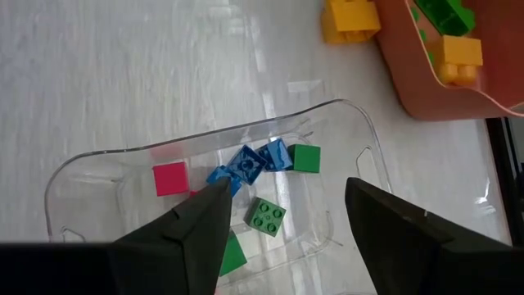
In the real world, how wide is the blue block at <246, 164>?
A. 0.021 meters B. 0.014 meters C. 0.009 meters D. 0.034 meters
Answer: D. 0.034 meters
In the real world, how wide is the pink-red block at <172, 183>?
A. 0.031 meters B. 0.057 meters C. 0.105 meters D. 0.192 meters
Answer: A. 0.031 meters
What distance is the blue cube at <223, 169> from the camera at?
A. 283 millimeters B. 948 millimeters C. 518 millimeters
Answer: A. 283 millimeters
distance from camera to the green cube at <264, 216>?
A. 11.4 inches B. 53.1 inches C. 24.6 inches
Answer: A. 11.4 inches
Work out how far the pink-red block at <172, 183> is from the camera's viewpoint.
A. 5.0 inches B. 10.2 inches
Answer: B. 10.2 inches
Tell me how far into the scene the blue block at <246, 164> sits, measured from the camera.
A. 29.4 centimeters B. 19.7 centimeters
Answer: A. 29.4 centimeters
